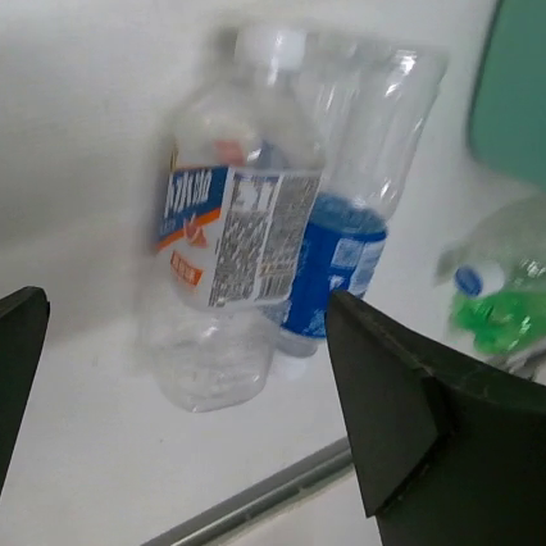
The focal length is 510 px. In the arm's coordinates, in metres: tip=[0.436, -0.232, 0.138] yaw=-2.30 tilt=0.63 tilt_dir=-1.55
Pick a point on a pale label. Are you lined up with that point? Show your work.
Pale label: pixel (231, 269)
Where the gripper would land if lowered vertically: (75, 177)
Offset right in the picture ≈ 0.053 m
Offset up in the picture ≈ -0.036 m
Picture right, in the arm's axes = (cos(yaw), sin(yaw)) = (cos(-2.30), sin(-2.30)) = (-0.666, -0.746)
Picture up, in the arm's axes = (-sin(yaw), cos(yaw)) = (0.746, -0.666)
Move = offset right * picture right + offset up * picture up = 0.053 * (-0.666, -0.746) + (-0.036) * (0.746, -0.666) = (-0.062, -0.016) m
Goal = tip + move = (0.436, -0.232) + (-0.062, -0.016) = (0.374, -0.248) m
Length of the move = sqrt((-0.062)^2 + (-0.016)^2) = 0.064 m
Lined up (within 0.02 m)? 0.064 >= 0.02, so no
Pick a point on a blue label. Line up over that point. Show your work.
Blue label: pixel (346, 258)
Where the gripper would land if lowered vertically: (75, 177)
Offset right in the picture ≈ 0.123 m
Offset up in the picture ≈ -0.047 m
Picture right, in the arm's axes = (cos(yaw), sin(yaw)) = (cos(-2.30), sin(-2.30)) = (-0.666, -0.746)
Picture up, in the arm's axes = (-sin(yaw), cos(yaw)) = (0.746, -0.666)
Move = offset right * picture right + offset up * picture up = 0.123 * (-0.666, -0.746) + (-0.047) * (0.746, -0.666) = (-0.117, -0.060) m
Goal = tip + move = (0.436, -0.232) + (-0.117, -0.060) = (0.319, -0.292) m
Length of the move = sqrt((-0.117)^2 + (-0.060)^2) = 0.131 m
Lined up before moving (within 0.02 m)? 0.131 >= 0.02, so no
